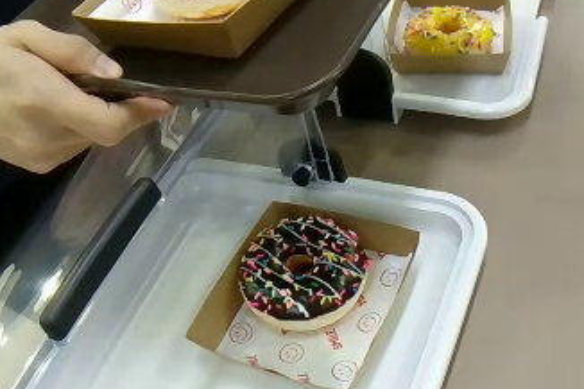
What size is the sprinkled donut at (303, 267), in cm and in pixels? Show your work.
Actual size ≈ 9.1 cm
Opposite edges: (249, 245), (355, 298)
Apparent size = sqrt((355 - 249)^2 + (298 - 245)^2) = 119 px
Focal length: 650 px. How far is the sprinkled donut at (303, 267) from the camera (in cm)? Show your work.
Distance from the camera = focal length * actual size / apparent size = 650 * 9.1 / 119 = 49.7 cm
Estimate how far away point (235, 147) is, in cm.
62.1
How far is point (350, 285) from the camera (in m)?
0.458
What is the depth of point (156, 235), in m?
0.561
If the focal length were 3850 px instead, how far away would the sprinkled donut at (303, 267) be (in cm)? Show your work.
Distance from the camera = focal length * actual size / apparent size = 3850 * 9.1 / 119 = 294.4 cm
